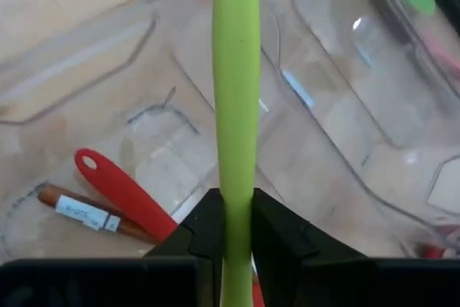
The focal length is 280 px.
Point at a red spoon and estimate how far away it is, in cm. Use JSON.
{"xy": [122, 198], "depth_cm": 16.6}
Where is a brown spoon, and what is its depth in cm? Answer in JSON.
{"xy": [69, 205], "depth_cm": 16.2}
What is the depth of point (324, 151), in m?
0.28
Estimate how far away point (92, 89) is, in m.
0.20
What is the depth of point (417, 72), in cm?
42.1
